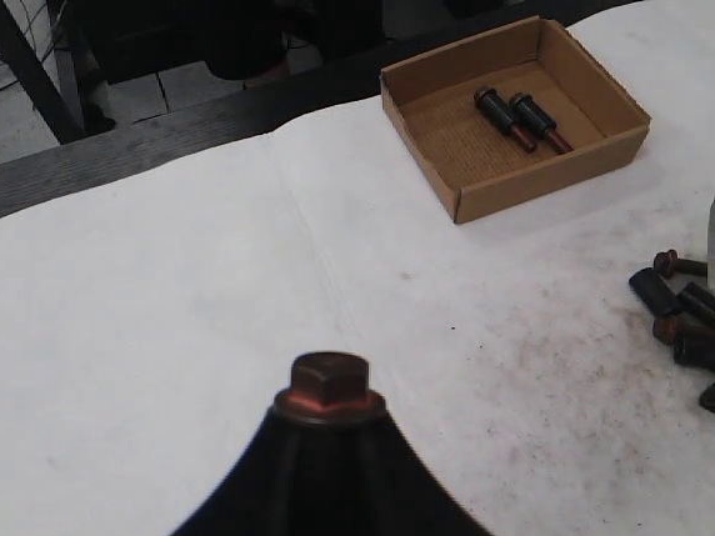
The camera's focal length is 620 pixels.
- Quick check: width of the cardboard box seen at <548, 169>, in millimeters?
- 168 mm
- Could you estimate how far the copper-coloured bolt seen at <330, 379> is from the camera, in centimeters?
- 10.6 cm
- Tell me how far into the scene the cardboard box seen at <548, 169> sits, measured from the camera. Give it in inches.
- 17.8 in
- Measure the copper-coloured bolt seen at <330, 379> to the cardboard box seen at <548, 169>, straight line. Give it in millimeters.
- 395 mm
